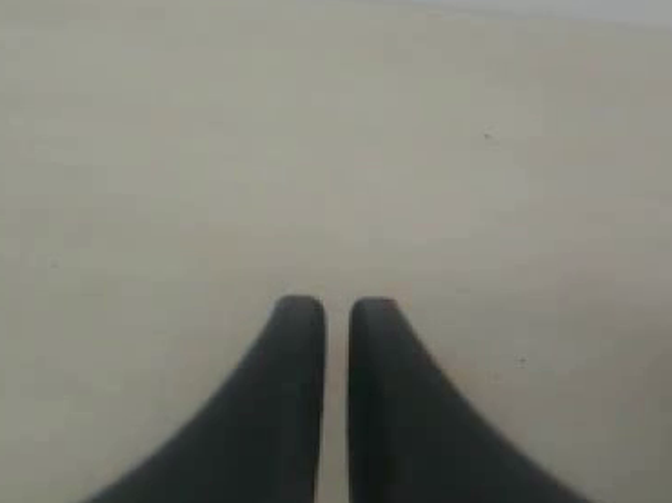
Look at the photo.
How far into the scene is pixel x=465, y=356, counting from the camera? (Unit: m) Approx. 0.386 m.
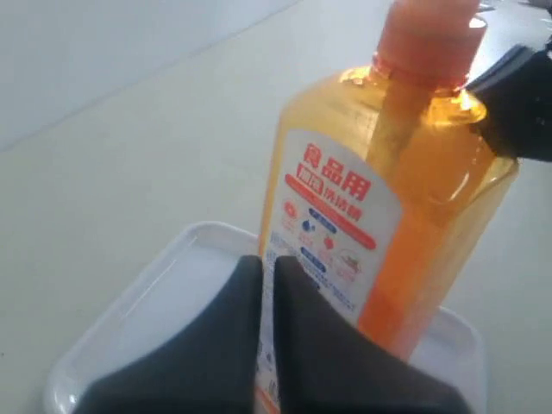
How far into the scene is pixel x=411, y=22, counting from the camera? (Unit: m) Approx. 0.146 m.
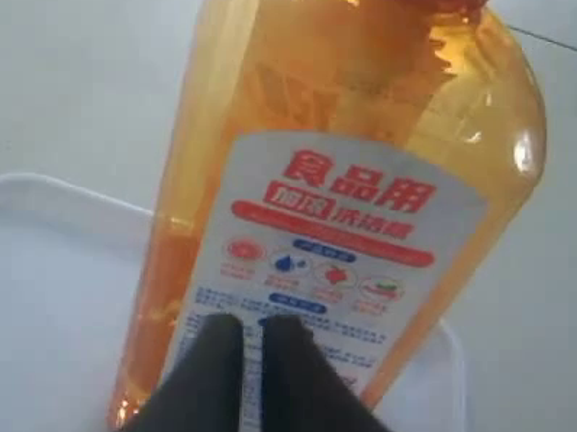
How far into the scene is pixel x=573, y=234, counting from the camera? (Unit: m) Approx. 0.444 m.
